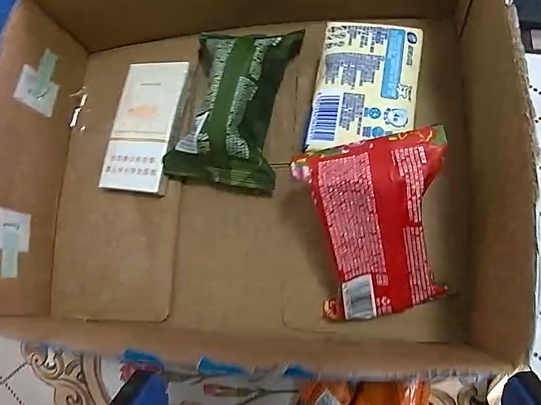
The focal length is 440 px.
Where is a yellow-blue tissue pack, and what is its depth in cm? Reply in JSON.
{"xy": [372, 80], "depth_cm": 24.0}
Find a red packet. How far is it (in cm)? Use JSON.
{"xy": [380, 219], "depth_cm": 22.1}
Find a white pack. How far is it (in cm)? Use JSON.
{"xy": [144, 126], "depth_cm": 29.0}
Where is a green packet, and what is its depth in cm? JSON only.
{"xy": [233, 108], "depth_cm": 25.6}
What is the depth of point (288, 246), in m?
0.284
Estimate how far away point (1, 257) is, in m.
0.248
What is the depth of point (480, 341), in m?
0.228
